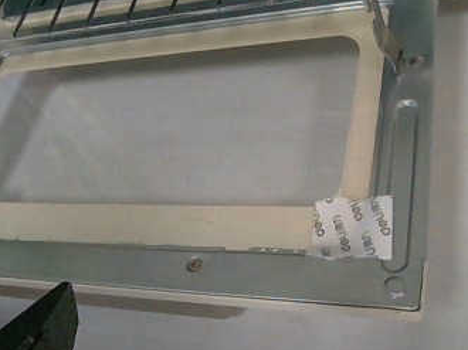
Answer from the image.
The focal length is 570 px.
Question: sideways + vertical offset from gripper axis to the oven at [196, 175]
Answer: You'd move 3.6 centimetres to the left and 7.8 centimetres down.

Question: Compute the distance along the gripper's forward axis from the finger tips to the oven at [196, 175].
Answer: Roughly 17.6 centimetres ahead of the tips.

